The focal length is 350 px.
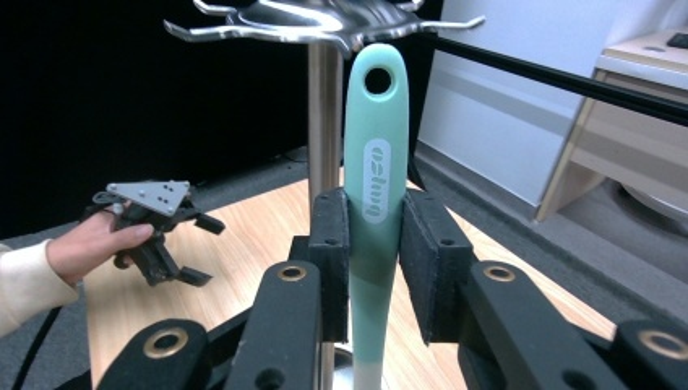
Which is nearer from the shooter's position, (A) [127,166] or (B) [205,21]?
(B) [205,21]

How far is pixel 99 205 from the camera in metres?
0.44

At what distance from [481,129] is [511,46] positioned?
1.267 feet

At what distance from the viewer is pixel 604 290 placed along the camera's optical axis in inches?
51.87

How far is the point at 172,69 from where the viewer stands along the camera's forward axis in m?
1.34

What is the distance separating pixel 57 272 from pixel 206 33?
0.43 meters

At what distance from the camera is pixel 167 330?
58 millimetres

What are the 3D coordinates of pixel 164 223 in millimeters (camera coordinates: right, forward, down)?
(-232, 457, 37)

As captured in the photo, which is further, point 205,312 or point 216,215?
point 216,215

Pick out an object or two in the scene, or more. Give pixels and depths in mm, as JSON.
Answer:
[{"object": "mint spatula", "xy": [374, 177], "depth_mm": 95}]

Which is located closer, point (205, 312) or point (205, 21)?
point (205, 312)

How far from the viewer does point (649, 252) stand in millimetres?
1477

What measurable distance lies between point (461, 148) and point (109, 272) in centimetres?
164.8

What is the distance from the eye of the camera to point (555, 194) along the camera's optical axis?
155.3 cm

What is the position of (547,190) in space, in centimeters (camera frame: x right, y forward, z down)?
(89.1, 153.2, -1.6)

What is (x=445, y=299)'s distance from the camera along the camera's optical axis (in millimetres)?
77

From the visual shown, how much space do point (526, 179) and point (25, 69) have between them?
6.261 ft

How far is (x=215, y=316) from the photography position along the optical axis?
479 mm
